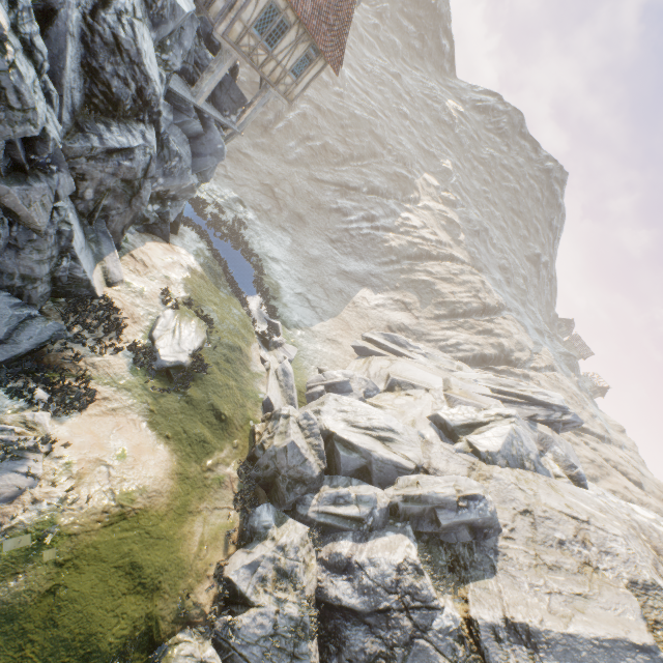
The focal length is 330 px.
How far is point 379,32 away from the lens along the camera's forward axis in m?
76.6

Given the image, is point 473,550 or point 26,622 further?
point 473,550

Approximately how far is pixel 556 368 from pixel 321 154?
45.7 m

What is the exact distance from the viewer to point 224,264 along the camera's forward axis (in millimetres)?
22516

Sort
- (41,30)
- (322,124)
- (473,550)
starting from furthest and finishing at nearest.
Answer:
(322,124) → (473,550) → (41,30)

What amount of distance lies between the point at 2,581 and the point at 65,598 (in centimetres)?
117

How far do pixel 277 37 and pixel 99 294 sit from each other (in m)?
14.2

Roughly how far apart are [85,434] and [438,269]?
42.9m

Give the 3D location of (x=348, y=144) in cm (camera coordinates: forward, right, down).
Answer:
(4631, 239, -2612)

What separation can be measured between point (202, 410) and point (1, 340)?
6.65 meters

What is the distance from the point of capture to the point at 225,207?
2744 centimetres

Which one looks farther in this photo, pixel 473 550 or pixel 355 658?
pixel 473 550

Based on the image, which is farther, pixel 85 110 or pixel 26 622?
pixel 85 110

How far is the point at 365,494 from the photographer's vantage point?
13.8 meters

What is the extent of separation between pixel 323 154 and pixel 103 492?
4299 cm

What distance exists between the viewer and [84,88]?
887cm

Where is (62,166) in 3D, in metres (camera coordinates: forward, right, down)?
(7.34, -5.95, -3.66)

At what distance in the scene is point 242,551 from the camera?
11.2m

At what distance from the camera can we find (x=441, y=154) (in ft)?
227

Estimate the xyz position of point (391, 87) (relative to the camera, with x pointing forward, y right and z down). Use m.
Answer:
(66.19, 11.89, -48.71)

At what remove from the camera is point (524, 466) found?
17.9m

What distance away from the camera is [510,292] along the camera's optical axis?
62.8 meters

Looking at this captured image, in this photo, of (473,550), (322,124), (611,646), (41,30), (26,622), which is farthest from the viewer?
(322,124)
